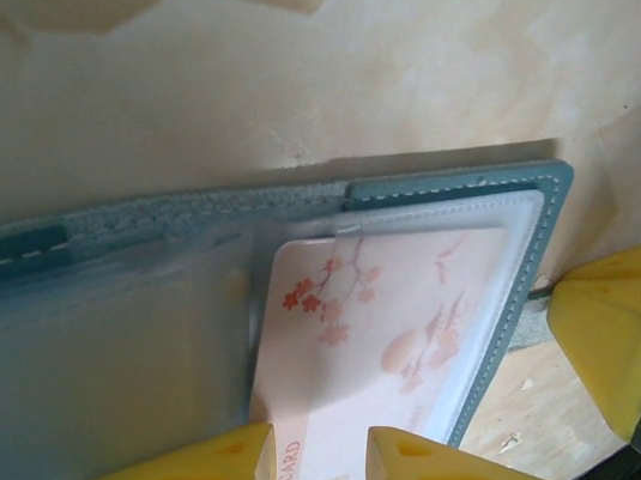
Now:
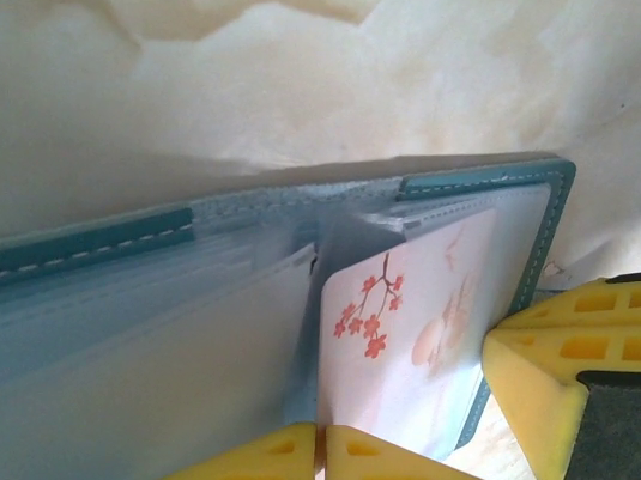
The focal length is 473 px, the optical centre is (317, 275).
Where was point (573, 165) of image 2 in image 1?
[570, 170]
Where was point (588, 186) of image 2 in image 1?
[585, 193]
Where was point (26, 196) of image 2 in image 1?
out of view
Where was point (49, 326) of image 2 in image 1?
out of view
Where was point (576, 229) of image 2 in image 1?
[570, 239]
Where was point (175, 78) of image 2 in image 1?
[79, 77]
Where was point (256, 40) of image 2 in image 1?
[180, 31]
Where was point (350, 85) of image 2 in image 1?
[302, 85]
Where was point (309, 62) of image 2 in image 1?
[250, 58]
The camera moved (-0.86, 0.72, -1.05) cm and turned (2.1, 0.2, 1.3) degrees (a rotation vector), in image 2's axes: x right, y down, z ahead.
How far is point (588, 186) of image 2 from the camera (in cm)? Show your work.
Same point in image 1: (585, 193)
Lens distortion: small
Without the rotation = (585, 193) rotated by (-2.1, -0.2, -1.3) degrees = (580, 205)
Disparity in y = 205 - 186 = 19 px
Pixels from centre = 205 - 275 = -70 px
Depth = (focal length × move down - pixels from centre × move ahead) / disparity = (473 × 0.72 - (-70) × (-1.05)) / 19 = (340.56 - 73.5) / 19 = 267.06 / 19 = 14.1 cm
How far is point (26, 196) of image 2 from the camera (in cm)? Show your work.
Same point in image 1: out of view, so can't triangulate
Depth ≈ 6.4 cm
